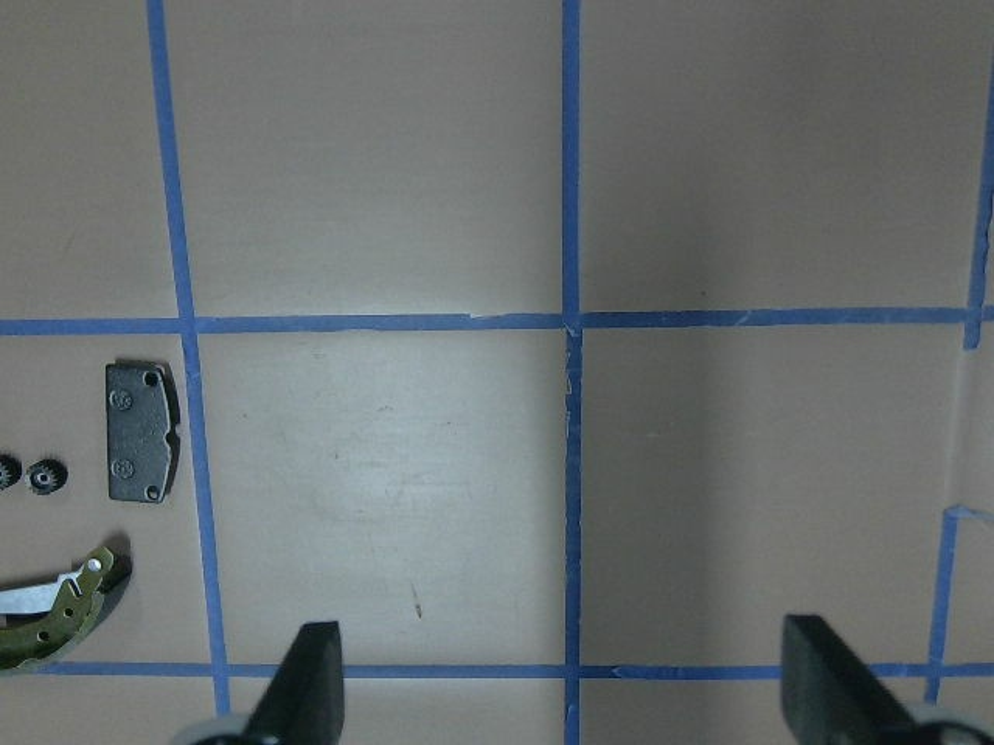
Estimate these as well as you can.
Q: Find the left/right offset of the small black toothed bearing gear @ (47, 477) relative to the tips of the gripper. Use inches. Use a full sentence.
A: The left-right offset of the small black toothed bearing gear @ (47, 477) with respect to the end effector is 12.2 inches left.
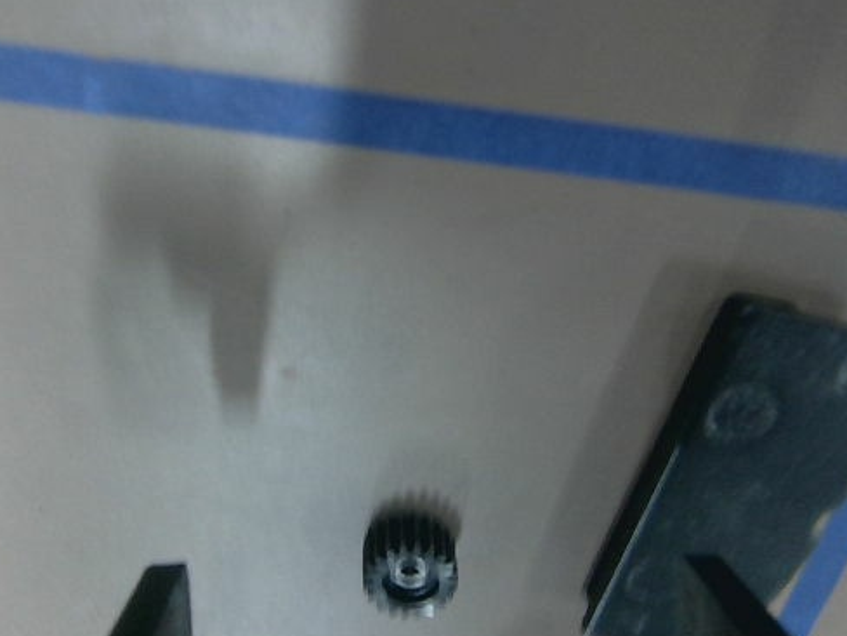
Q: Find the left/right offset of the small black toothed bearing gear @ (408, 569) relative to the tips of the gripper. Use inches. Use a full sentence.
A: The left-right offset of the small black toothed bearing gear @ (408, 569) with respect to the end effector is 0.1 inches left.
